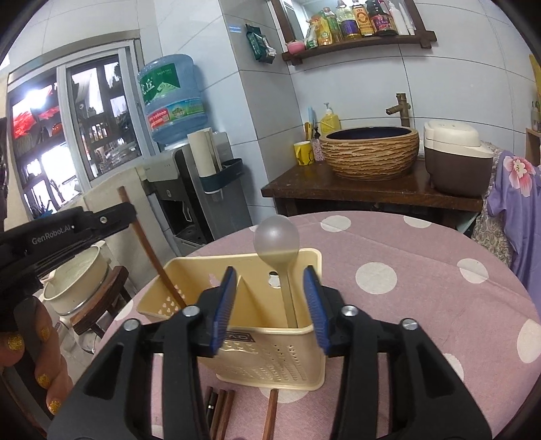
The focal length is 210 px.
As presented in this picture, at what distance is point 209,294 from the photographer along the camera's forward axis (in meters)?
0.09

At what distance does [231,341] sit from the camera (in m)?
0.12

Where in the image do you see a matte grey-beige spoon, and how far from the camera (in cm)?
(279, 250), 15.6 cm

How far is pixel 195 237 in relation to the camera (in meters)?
0.94

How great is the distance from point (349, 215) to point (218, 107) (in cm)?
70.9

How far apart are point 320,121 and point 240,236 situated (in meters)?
0.80

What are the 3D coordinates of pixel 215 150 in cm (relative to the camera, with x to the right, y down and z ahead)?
(-19.4, -24.4, 69.8)

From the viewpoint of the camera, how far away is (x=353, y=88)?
79.3cm

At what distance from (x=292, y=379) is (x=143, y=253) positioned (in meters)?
1.00

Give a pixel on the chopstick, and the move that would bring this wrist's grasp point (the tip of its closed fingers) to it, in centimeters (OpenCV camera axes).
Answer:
(159, 267), offset (-10.0, 0.7, 3.5)

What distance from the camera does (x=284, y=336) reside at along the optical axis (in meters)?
0.10

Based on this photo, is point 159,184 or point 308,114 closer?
point 159,184

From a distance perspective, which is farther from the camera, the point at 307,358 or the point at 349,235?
the point at 349,235

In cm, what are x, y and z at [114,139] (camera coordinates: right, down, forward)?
(-80.4, -41.1, 80.1)

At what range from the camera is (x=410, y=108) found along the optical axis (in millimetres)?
684

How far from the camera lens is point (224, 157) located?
2.855ft

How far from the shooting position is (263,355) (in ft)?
0.41

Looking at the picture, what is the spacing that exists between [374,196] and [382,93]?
1.880 ft

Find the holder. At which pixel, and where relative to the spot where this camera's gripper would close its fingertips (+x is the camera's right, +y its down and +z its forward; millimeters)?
(270, 359), offset (0, 66, -2)

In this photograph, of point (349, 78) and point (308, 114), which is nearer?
point (349, 78)
